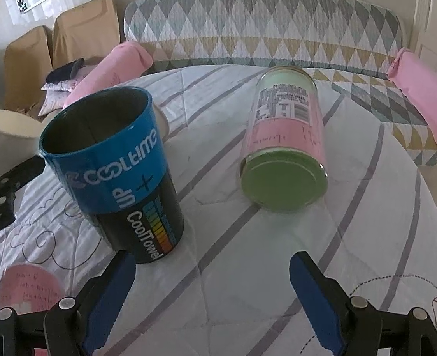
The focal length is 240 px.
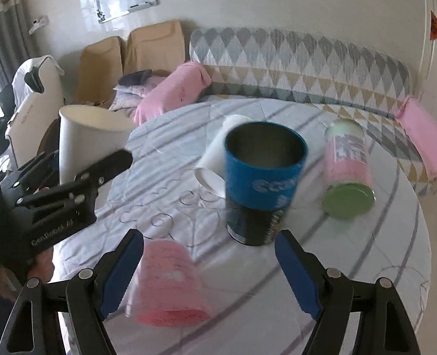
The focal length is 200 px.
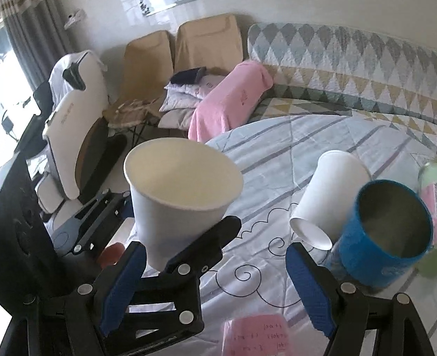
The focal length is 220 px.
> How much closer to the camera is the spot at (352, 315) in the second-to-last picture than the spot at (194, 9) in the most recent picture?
105.2 cm
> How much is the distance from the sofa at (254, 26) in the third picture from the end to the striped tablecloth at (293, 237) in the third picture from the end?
117.6 cm
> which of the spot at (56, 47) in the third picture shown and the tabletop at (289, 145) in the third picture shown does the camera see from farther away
The spot at (56, 47) in the third picture shown
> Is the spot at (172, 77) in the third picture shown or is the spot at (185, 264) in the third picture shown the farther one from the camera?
The spot at (172, 77) in the third picture shown
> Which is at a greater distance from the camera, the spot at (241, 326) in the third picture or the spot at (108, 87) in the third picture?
The spot at (108, 87) in the third picture
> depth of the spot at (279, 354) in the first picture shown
11.5 cm
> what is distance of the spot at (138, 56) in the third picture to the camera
153.3 cm
